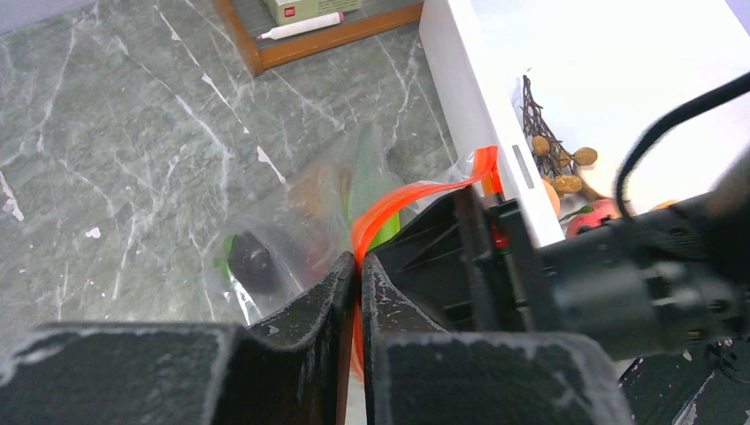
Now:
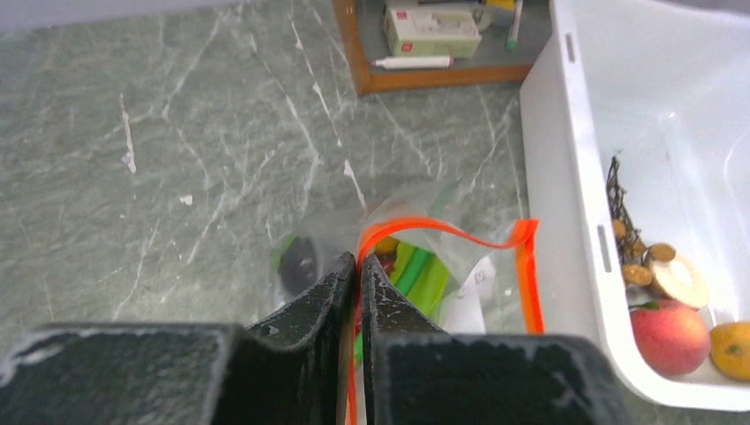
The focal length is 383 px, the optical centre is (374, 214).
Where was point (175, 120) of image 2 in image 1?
[55, 151]
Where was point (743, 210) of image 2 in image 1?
[648, 97]
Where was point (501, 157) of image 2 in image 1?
[417, 103]
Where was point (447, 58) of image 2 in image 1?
[335, 15]
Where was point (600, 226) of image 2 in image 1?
[515, 146]
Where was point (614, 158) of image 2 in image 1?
[524, 76]
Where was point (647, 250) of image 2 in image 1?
[572, 157]
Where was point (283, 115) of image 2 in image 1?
[177, 116]
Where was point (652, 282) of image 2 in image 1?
[582, 186]
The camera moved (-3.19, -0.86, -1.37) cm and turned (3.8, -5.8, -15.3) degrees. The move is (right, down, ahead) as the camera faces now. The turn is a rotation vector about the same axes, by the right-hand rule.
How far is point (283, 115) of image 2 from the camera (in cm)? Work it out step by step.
Match in image 1: (177, 116)
Lens distortion: small
With the camera's turn undone = (177, 116) rotated by (-3.8, 5.8, 15.3) degrees = (253, 105)
Shift in x = 253 − 283 = -30 px
Pixels from centre = 253 − 374 = -121 px
Depth = (focal length × move right − pixels from centre × move ahead) ÷ shift = (383 × (-3.19) − (-121) × (-1.37)) ÷ (-30) = (-1221.77 − 165.77) ÷ (-30) = -1387.54 ÷ (-30) = 46.3 cm
